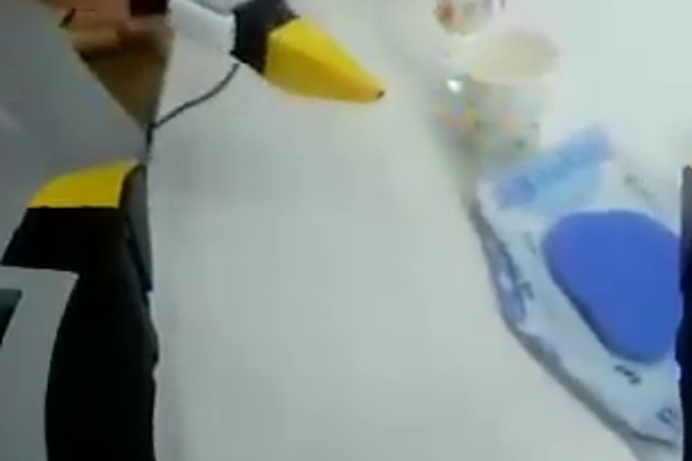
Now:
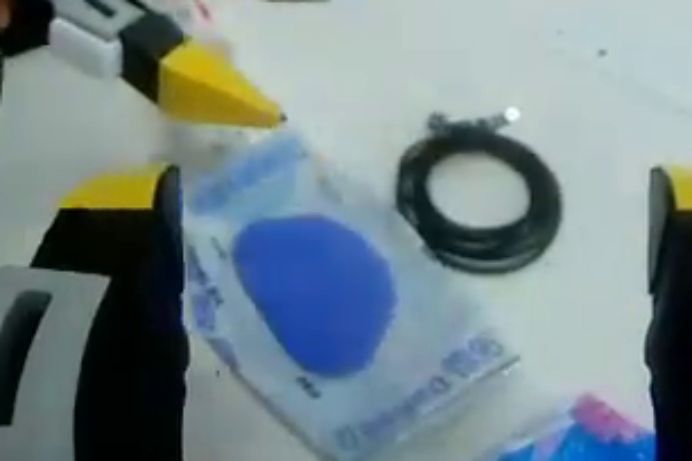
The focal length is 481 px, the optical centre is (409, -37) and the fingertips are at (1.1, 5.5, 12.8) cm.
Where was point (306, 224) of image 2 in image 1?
[621, 220]
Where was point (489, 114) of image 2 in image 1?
out of view
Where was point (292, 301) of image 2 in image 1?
[609, 294]
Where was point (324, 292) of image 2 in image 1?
[640, 285]
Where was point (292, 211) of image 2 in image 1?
[605, 207]
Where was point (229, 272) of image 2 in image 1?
[540, 266]
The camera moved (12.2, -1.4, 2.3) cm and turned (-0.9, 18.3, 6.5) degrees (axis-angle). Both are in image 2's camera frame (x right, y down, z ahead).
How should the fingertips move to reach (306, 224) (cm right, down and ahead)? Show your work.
Same point in image 1: (621, 220)
Lens distortion: too large to triangulate
Depth by eye ≈ 25.1 cm
Right of the camera ≈ -6.2 cm
Down from the camera ≈ 15.6 cm
Offset = (right, down, depth) − fingertips = (-6.2, 15.6, 25.1) − (1.1, 5.5, 12.8) = (-7.3, 10.1, 12.3) cm
Between the fingers? no
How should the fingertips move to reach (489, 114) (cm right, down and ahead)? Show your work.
Same point in image 1: out of view, so can't triangulate
Depth by eye ≈ 35.3 cm
Right of the camera ≈ 6.1 cm
Down from the camera ≈ 11.6 cm
Offset = (right, down, depth) − fingertips = (6.1, 11.6, 35.3) − (1.1, 5.5, 12.8) = (5.0, 6.1, 22.5) cm
Between the fingers? no
